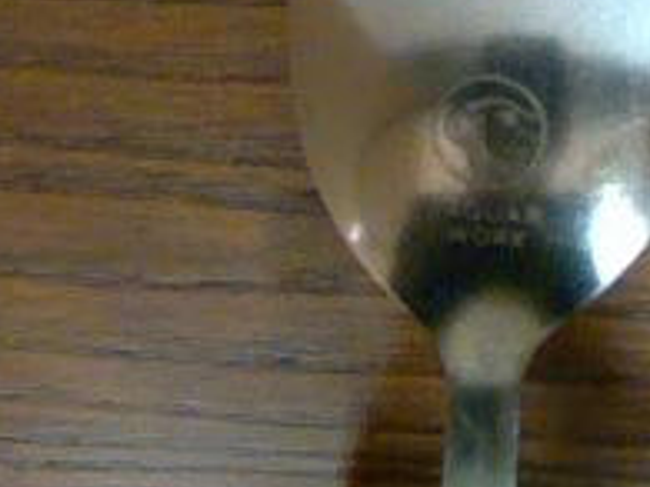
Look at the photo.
[INFO] point column 628, row 338 depth (from camera): 87 mm
[INFO] nearer the camera, point column 505, row 145 or point column 545, row 455: Point column 505, row 145
[INFO] camera depth of point column 135, row 128: 90 mm
[INFO] point column 591, row 398 distance from lens: 90 mm
[INFO] range to point column 248, row 41: 85 mm
